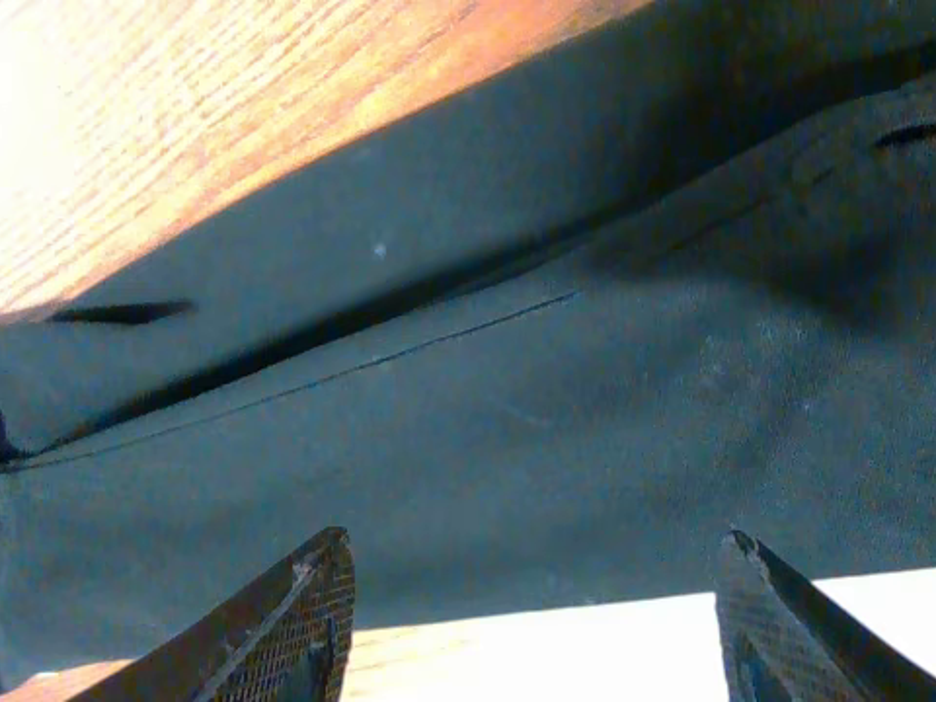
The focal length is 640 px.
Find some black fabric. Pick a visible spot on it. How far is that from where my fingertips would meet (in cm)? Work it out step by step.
Where the fingertips would meet: at (535, 580), depth ≈ 9.5 cm
Black fabric: at (687, 293), depth ≈ 19.1 cm
Ahead = object depth - fingertip depth = 19.1 - 9.5 = 9.6 cm
Right of the fingertips ≈ 4.6 cm
Down from the fingertips ≈ -5.1 cm
Straight-line distance = sqrt(ahead^2 + right^2 + down^2) = sqrt(9.6^2 + 4.6^2 + (-5.1)^2) = 11.8 cm
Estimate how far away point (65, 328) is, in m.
0.286
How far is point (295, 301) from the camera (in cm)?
24.4
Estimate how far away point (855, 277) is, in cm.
17.5
